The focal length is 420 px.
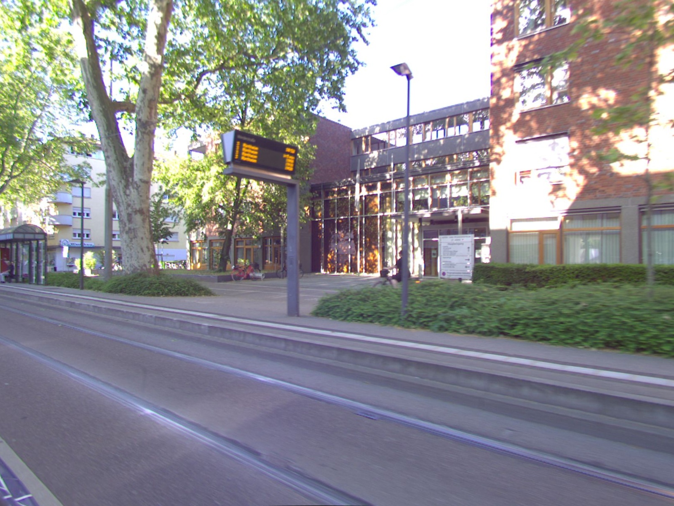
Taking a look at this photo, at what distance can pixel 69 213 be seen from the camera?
2104 inches

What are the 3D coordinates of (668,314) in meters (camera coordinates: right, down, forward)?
(4.30, 0.77, 5.61)

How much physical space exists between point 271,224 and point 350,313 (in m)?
21.1

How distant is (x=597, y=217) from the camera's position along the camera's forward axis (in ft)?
53.5

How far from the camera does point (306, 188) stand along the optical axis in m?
35.3

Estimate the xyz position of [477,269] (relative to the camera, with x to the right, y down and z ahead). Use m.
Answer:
(5.50, 0.64, 16.71)

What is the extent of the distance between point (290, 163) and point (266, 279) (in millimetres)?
19464

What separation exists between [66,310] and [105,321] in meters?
2.71

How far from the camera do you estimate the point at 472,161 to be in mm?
27005

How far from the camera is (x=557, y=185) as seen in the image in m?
16.7

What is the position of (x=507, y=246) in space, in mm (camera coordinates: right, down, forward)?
(7150, -265, 17947)

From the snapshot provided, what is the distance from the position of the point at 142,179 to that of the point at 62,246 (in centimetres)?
4697

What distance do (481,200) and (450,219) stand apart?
128 inches

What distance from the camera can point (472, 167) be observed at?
26850 mm

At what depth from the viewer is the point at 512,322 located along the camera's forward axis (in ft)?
22.1

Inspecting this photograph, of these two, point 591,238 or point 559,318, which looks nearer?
point 559,318

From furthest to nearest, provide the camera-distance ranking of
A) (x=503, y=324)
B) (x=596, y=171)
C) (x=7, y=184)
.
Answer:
(x=7, y=184), (x=596, y=171), (x=503, y=324)

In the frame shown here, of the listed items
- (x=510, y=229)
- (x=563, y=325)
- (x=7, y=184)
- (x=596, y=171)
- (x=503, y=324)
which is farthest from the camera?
(x=7, y=184)

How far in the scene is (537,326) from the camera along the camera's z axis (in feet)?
21.3

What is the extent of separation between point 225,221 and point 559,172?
25.7 meters

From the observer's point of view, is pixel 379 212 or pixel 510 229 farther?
pixel 379 212

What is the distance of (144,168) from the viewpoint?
14.4 meters

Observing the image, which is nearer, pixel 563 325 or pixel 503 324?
pixel 563 325
